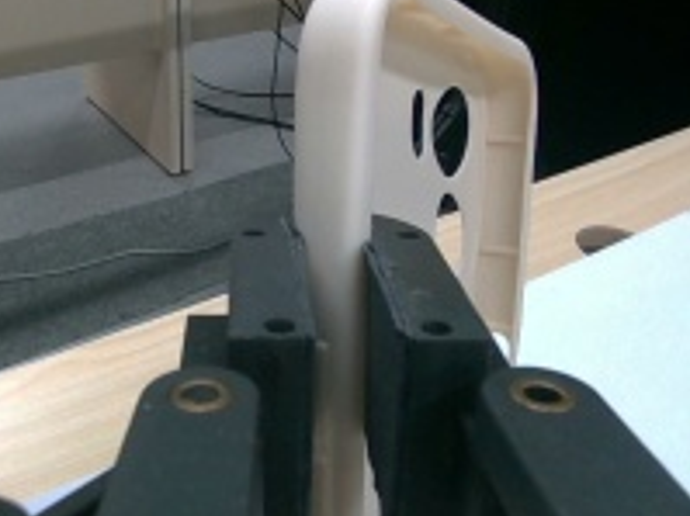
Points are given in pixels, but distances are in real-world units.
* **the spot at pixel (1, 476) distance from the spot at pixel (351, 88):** 30.0 cm
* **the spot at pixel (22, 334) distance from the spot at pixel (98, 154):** 64.2 cm
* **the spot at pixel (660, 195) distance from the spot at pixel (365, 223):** 53.0 cm
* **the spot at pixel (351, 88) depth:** 9.9 cm
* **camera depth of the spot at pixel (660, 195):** 58.0 cm
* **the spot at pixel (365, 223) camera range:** 10.4 cm
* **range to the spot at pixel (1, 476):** 32.6 cm
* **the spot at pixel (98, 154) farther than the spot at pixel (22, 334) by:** 50.9 cm
